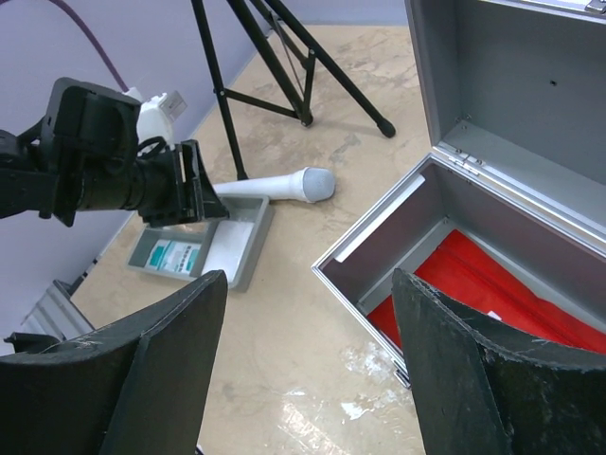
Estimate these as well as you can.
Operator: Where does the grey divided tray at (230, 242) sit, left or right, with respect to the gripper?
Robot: Left
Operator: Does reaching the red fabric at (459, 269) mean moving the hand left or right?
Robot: Right
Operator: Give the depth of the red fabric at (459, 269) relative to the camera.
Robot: 37.1 cm
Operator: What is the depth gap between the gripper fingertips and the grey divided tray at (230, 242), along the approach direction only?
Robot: 25.1 cm
